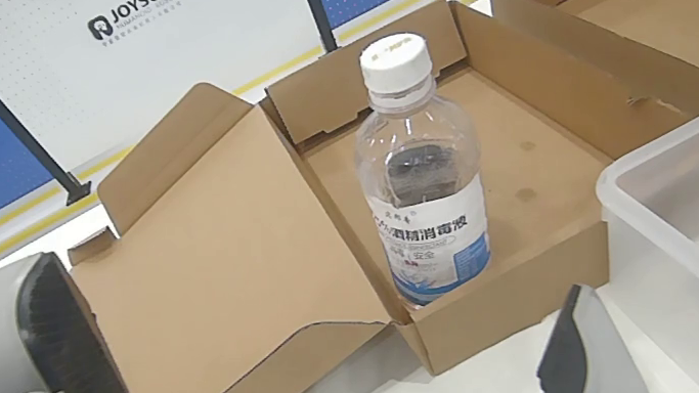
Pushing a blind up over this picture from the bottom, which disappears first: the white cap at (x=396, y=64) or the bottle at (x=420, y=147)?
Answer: The bottle
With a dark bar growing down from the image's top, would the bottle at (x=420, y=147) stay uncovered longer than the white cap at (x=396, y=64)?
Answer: Yes
